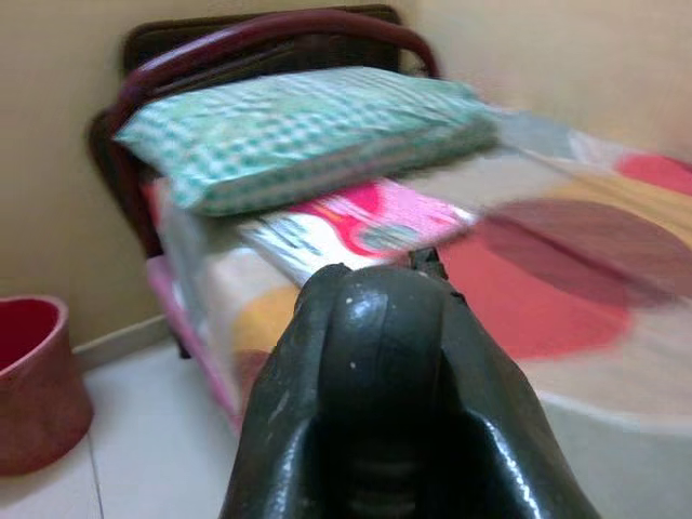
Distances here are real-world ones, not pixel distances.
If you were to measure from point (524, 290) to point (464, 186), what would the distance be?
27.1cm

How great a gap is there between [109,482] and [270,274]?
0.677 m

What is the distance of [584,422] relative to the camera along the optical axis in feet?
1.212

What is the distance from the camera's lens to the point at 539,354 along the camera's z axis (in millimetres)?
433

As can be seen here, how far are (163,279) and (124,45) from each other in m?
0.480

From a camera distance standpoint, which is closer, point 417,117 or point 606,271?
point 606,271

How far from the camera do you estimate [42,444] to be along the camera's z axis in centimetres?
90.7

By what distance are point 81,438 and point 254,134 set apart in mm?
822

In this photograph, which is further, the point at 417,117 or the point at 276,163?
the point at 417,117

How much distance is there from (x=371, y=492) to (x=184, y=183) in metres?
0.576

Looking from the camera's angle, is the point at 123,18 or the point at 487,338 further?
the point at 123,18

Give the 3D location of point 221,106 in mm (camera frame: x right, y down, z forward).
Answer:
(-206, -239, 712)

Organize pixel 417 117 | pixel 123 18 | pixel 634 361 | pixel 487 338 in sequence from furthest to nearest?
pixel 123 18 > pixel 417 117 > pixel 634 361 > pixel 487 338

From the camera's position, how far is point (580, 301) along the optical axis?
494 mm

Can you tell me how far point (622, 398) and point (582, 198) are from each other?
0.392m

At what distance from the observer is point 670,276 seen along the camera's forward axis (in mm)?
524

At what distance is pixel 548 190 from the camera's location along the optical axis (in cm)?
71.4

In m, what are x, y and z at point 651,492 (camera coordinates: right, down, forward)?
(0.223, 0.175, 0.323)

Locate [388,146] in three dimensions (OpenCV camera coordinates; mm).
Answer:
(67, -175, 720)

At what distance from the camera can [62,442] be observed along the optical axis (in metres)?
0.938

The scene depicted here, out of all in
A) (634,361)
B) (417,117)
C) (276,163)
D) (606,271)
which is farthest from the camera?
(417,117)

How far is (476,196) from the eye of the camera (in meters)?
0.705

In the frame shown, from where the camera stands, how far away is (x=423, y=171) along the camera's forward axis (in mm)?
784
